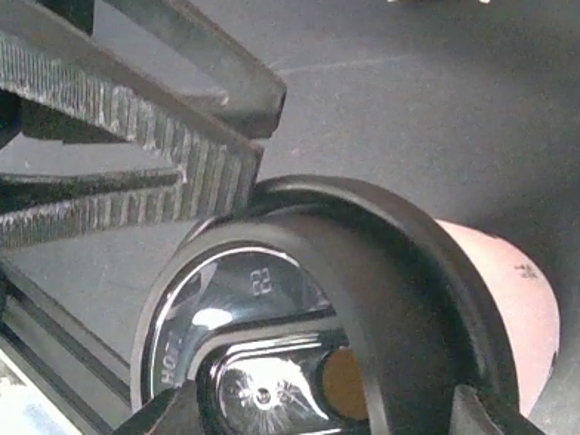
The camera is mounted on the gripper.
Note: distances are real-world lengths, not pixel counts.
**Question:** How far is point <278, 360> from point <270, 215>? Tell me briefly.
**Answer:** The 3D distance between point <278, 360> and point <270, 215> comes to 1.2 inches.

**Question:** Checking: how far is point <528, 196> from point <305, 144>? Tell me briefly.
**Answer:** The 3D distance between point <528, 196> and point <305, 144> comes to 3.9 inches.

**Question:** How far away does point <3, 247> sit from the point where this was shot? Tell me briefly.
**Answer:** The depth at point <3, 247> is 4.8 inches.

